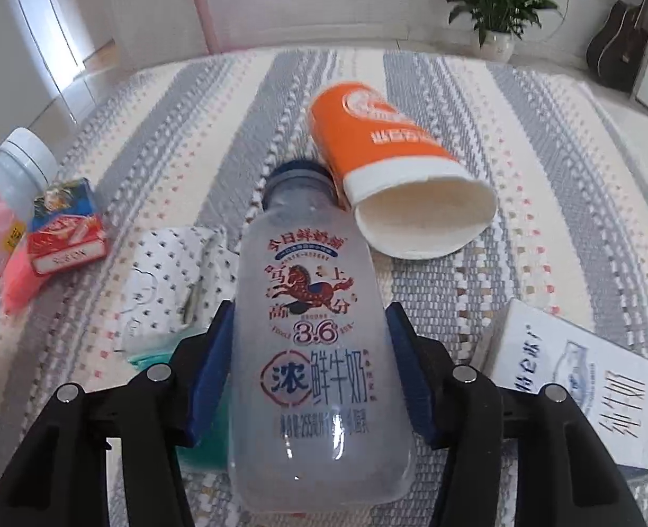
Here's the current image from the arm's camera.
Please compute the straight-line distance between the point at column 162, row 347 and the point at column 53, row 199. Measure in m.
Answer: 0.159 m.
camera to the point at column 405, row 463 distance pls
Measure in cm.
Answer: 8.0 cm.
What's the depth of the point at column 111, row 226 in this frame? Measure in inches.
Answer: 8.1 in.
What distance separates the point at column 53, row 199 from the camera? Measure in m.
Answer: 0.185 m.
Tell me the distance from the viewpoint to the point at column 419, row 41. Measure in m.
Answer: 1.220 m.
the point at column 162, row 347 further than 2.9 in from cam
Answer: Yes.
